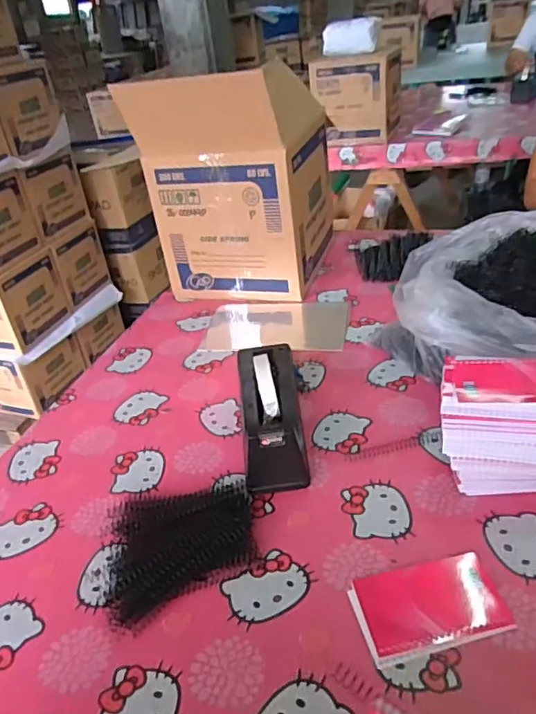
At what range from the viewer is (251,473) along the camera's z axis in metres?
0.650

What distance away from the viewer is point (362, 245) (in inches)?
50.96

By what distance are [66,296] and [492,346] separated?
6.529ft

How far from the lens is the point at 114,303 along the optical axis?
8.565 ft

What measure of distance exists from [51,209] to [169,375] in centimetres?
159.2

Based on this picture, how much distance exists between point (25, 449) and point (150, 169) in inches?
22.49

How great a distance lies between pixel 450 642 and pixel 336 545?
0.483 feet

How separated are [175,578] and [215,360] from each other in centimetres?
43.9

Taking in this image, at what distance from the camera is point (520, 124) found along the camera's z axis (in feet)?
7.301

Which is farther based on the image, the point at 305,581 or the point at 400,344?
the point at 400,344

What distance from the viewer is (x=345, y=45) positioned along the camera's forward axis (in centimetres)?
212.3

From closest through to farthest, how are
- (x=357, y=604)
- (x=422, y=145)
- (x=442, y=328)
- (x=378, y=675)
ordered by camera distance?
(x=378, y=675)
(x=357, y=604)
(x=442, y=328)
(x=422, y=145)

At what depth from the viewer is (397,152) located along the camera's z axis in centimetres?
218.8

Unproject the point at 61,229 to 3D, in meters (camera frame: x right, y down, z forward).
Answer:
(-0.857, -0.530, 2.284)

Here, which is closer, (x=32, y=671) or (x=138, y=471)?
(x=32, y=671)

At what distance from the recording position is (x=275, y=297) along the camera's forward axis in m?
1.108

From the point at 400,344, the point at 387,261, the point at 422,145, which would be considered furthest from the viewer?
the point at 422,145

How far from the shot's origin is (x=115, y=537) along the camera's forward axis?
2.103 feet

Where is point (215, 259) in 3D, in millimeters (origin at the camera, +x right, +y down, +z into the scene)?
(-106, -197, 1116)

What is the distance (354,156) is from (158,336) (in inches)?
59.84

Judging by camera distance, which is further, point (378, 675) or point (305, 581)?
point (305, 581)

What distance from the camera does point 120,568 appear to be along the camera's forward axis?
1.942ft

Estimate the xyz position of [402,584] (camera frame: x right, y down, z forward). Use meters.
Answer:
(0.133, 0.227, 0.549)
